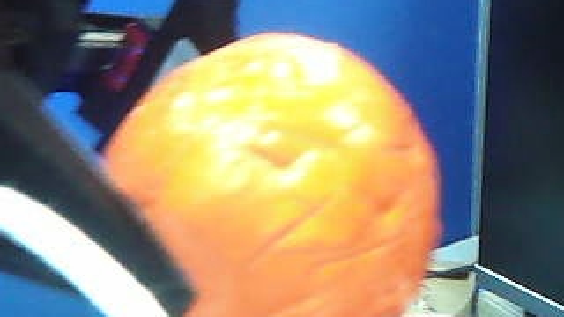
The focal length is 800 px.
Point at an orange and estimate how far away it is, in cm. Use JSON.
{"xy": [277, 164], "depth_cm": 15.4}
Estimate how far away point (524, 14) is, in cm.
45.8
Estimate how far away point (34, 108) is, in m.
0.146
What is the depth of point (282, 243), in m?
0.154
